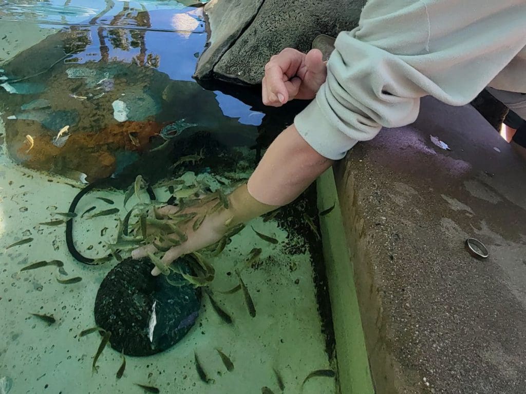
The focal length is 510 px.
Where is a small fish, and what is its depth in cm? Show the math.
Location: (246, 296)
Endpoints: (237, 269), (255, 316)
Size in pixels = √((255 − 237)² + (316 − 269)²) = 50 px
True size ≈ 9.2 cm
Depth = focal length × true size / size in pixels = 510 × 9.2 / 50 = 93.8 cm
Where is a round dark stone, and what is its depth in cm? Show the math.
Location: (138, 308)
Endpoints: (95, 300), (196, 316)
Size in pixels = √((196 − 95)² + (316 − 300)²) = 102 px
True size ≈ 18.4 cm
Depth = focal length × true size / size in pixels = 510 × 18.4 / 102 = 92.0 cm
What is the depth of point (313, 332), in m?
0.946
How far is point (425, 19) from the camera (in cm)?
66.3
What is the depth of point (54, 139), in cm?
119.4
